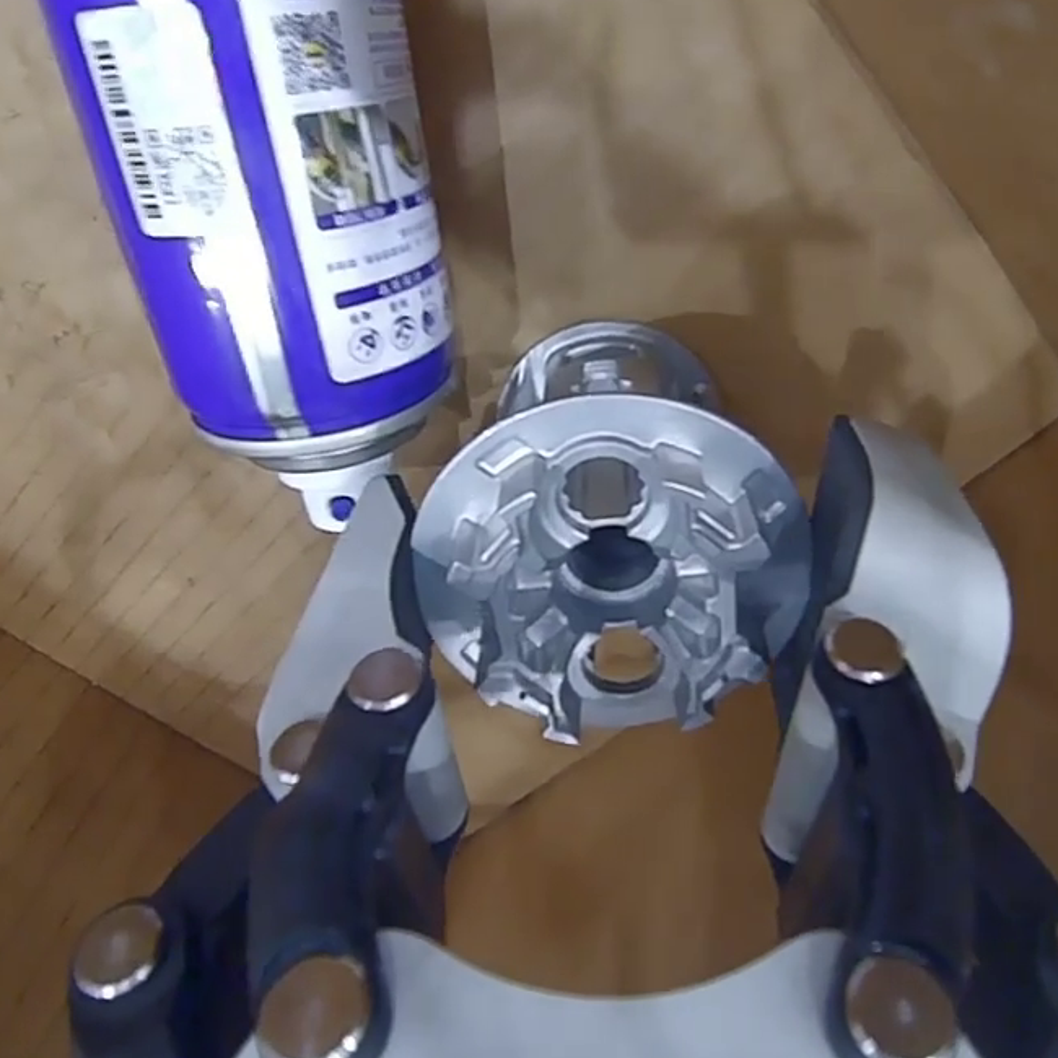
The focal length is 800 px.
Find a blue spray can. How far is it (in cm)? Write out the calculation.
Pixel: (230, 23)
Endpoints: (71, 102), (406, 25)
Size in pixels = sqrt((406 - 71)**2 + (102 - 25)**2) = 344 px
Real size ~ 4.3 cm
Depth = focal length * real size / size in pixels = 800 * 4.3 / 344 = 10.0 cm
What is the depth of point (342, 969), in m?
0.06
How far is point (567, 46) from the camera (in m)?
0.13
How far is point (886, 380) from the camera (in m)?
0.16
